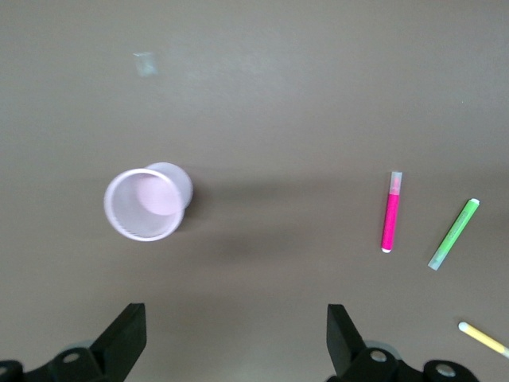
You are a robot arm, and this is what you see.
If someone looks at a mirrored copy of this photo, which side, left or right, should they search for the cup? right
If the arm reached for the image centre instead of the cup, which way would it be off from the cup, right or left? right
